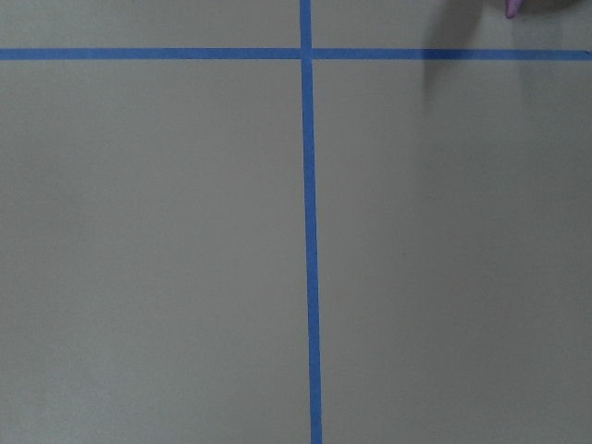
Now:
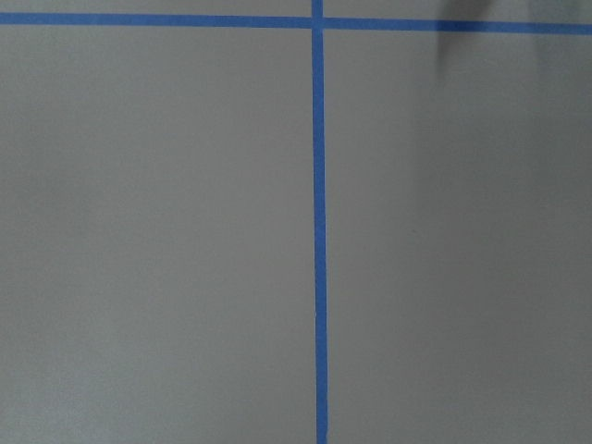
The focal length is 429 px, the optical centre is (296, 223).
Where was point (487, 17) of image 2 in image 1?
[472, 44]
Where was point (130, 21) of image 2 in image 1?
[125, 55]
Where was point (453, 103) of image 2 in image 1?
[440, 128]
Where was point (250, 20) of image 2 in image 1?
[241, 52]
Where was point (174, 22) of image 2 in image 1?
[167, 55]
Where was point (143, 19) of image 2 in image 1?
[137, 53]
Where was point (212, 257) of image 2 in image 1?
[206, 283]
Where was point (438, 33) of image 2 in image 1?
[424, 61]
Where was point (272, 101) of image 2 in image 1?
[263, 129]
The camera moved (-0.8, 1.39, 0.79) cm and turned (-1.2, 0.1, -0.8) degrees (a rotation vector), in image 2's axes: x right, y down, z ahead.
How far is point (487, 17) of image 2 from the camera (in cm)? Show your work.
In image 1: (472, 44)
Lens distortion: small
Corrected for the turn = (472, 44) rotated by (1.2, -0.1, 0.8) degrees = (475, 36)
Shift in y = 36 - 17 = 19 px
Pixels from centre = 36 - 223 = -187 px
Depth = (focal length · move down - pixels from centre · move ahead) / shift = (429 · 1.39 - (-187) · 0.79) / 19 = (596.31 - (-147.73)) / 19 = 744.04 / 19 = 39.2 cm
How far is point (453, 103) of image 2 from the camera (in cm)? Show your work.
In image 1: (440, 128)
Lens distortion: small
Corrected for the turn = (440, 128) rotated by (1.2, -0.1, 0.8) degrees = (441, 121)
Shift in y = 121 - 103 = 18 px
Pixels from centre = 121 - 223 = -102 px
Depth = (focal length · move down - pixels from centre · move ahead) / shift = (429 · 1.39 - (-102) · 0.79) / 18 = (596.31 - (-80.58)) / 18 = 676.89 / 18 = 37.6 cm
